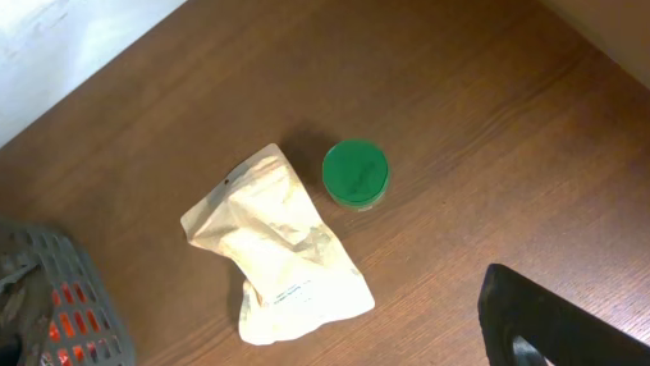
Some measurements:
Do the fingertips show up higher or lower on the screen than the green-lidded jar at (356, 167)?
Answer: lower
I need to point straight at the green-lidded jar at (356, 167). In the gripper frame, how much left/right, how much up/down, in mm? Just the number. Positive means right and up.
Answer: [85, -131]
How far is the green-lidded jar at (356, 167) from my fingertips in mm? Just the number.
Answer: 333
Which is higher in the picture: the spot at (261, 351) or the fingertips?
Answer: the fingertips
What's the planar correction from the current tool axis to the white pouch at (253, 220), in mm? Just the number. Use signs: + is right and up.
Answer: [-19, -213]
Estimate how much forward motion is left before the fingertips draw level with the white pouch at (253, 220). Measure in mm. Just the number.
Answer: 316
